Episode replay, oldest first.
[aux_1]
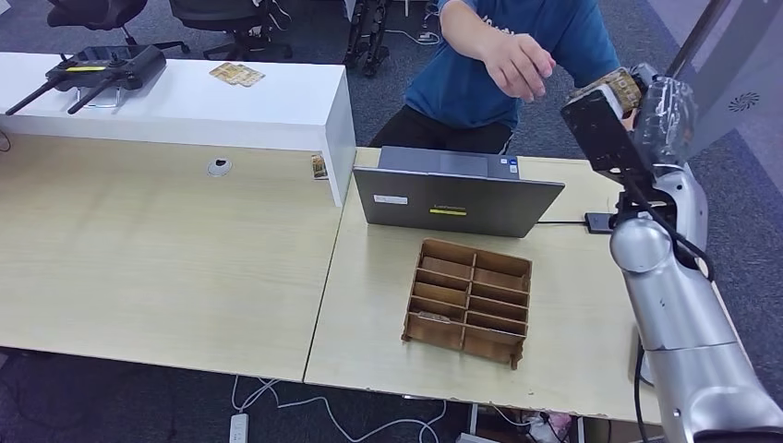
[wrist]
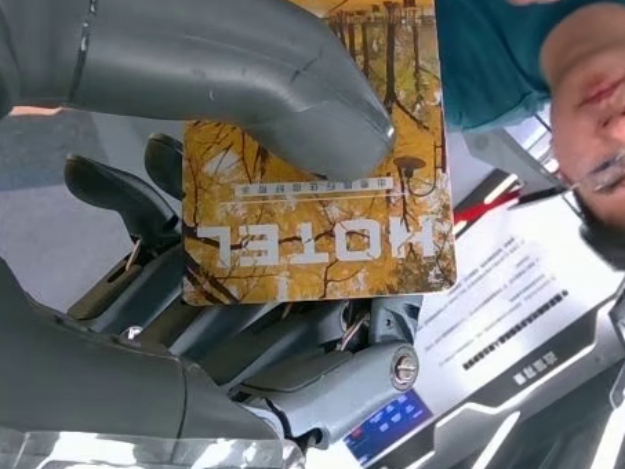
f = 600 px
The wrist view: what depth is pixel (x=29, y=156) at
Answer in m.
1.99 m
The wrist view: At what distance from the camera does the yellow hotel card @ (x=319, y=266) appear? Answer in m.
0.12 m
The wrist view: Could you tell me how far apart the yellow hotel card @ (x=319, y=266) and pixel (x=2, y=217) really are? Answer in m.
2.29 m
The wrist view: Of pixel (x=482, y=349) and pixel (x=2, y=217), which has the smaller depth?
pixel (x=2, y=217)
